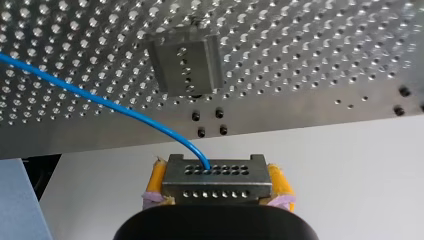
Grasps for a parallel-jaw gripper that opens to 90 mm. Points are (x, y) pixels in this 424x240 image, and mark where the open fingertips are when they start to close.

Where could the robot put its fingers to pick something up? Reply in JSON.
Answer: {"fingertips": [[143, 50], [236, 42]]}

